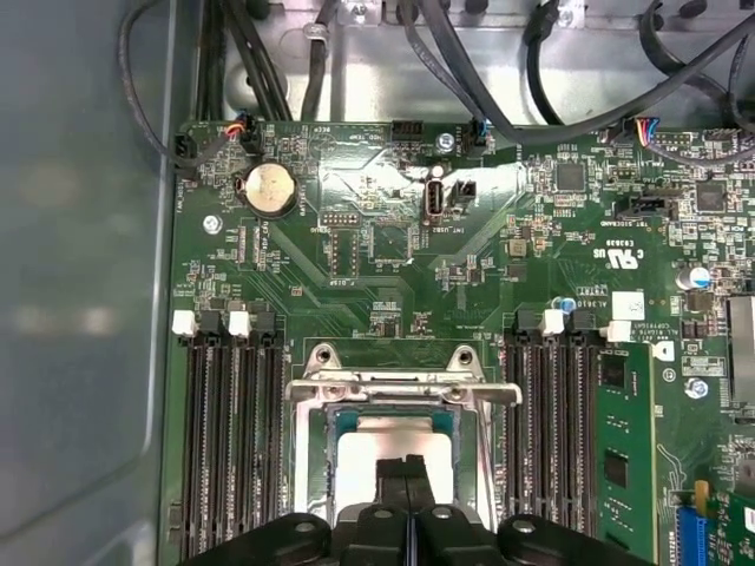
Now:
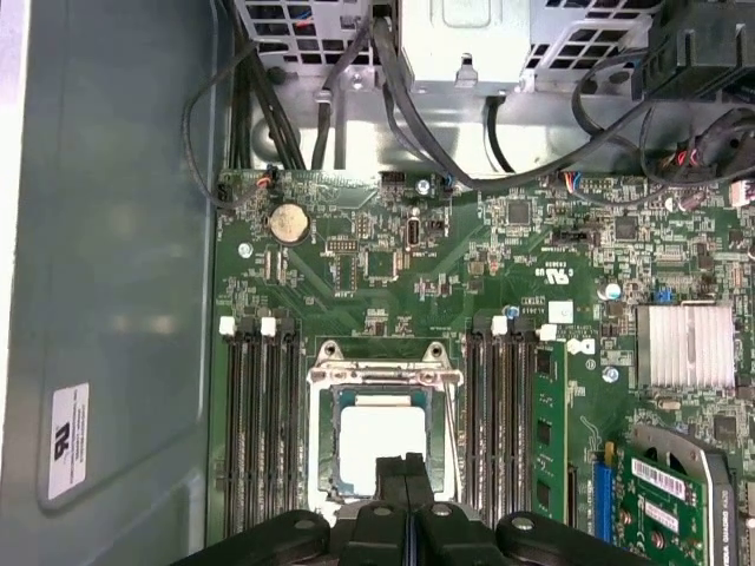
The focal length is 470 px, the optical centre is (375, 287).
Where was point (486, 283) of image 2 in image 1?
[530, 268]
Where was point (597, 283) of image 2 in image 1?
[675, 268]
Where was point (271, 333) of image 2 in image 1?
[244, 332]
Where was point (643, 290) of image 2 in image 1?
[736, 277]
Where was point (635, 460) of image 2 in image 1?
[750, 510]
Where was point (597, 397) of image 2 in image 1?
[679, 419]
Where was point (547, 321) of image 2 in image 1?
[612, 317]
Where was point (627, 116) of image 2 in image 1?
[717, 45]
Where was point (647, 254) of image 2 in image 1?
[739, 229]
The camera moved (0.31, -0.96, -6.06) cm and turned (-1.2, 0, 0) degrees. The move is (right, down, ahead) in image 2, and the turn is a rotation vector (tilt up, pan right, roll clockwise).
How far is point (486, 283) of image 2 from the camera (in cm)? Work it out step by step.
Same point in image 1: (530, 268)
Lens distortion: small
With the camera's turn undone = (530, 268) rotated by (1.2, 0, 0) degrees = (530, 258)
Shift in x = 530 - 486 = 44 px
Pixels from centre = 530 - 375 = 155 px
Depth = (focal length * move right - pixels from centre * move ahead) / shift = (470 * 0.31 - 155 * (-6.06)) / 44 = (145.7 - (-939.3)) / 44 = 1085 / 44 = 24.7 cm
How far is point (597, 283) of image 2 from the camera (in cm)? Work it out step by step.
Same point in image 1: (675, 268)
Lens distortion: small
With the camera's turn undone = (675, 268) rotated by (1.2, 0, 0) degrees = (675, 258)
Shift in x = 675 - 597 = 78 px
Pixels from centre = 675 - 375 = 300 px
Depth = (focal length * move right - pixels from centre * move ahead) / shift = (470 * 0.31 - 300 * (-6.06)) / 78 = (145.7 - (-1818)) / 78 = 1963.7 / 78 = 25.2 cm
